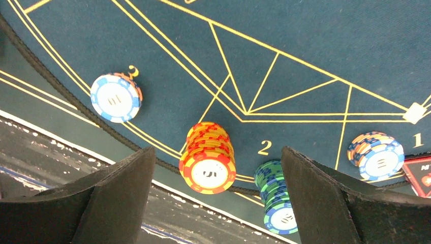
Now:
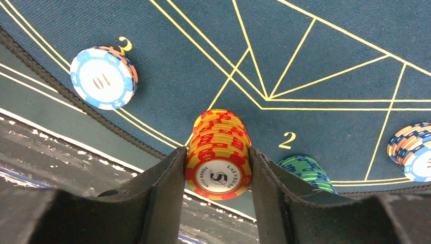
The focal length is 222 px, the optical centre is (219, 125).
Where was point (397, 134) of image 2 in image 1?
[353, 142]
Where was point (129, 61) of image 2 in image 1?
[136, 84]
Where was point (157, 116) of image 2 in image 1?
[157, 128]
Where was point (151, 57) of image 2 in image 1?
[154, 81]
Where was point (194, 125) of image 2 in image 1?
[188, 135]
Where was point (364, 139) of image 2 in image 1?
[327, 146]
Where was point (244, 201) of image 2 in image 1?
[231, 203]
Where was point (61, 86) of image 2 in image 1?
[80, 103]
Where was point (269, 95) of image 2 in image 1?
[247, 110]
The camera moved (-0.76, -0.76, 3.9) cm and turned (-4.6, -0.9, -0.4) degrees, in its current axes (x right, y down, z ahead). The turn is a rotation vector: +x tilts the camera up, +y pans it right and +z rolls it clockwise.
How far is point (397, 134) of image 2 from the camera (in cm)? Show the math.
In image 1: (353, 142)
Lens distortion: small
With the camera's turn undone = (353, 142) rotated by (4.6, 0.9, 0.4) degrees = (357, 125)
Disparity in x = 357 - 397 = -40 px
Pixels from centre = 357 - 219 = 138 px
Depth = (focal length · move right - pixels from centre · move ahead) / disparity = (222 · (-0.76) - 138 · 3.9) / (-40) = (-168.72 - 538.2) / (-40) = -706.92 / (-40) = 17.7 cm
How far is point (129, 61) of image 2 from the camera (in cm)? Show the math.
In image 1: (136, 84)
Lens distortion: small
With the camera's turn undone = (136, 84) rotated by (4.6, 0.9, 0.4) degrees = (139, 65)
Disparity in x = 139 - 129 = 10 px
Pixels from centre = 139 - 219 = -80 px
Depth = (focal length · move right - pixels from centre · move ahead) / disparity = (222 · (-0.76) - (-80) · 3.9) / 10 = (-168.72 - (-312)) / 10 = 143.28 / 10 = 14.3 cm
